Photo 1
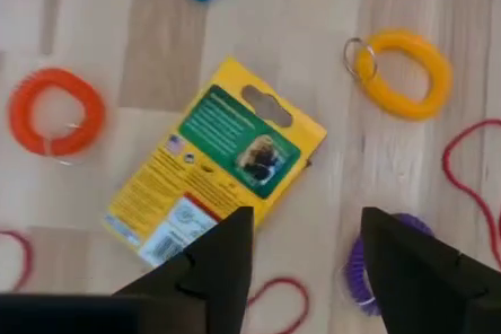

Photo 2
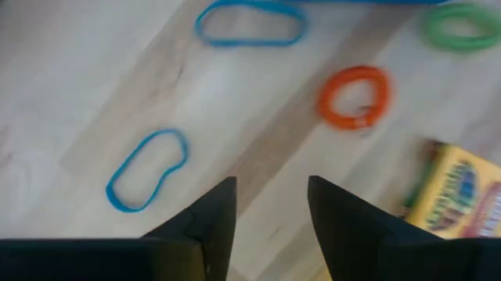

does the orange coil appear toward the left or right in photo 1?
left
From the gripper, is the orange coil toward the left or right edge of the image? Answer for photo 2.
right
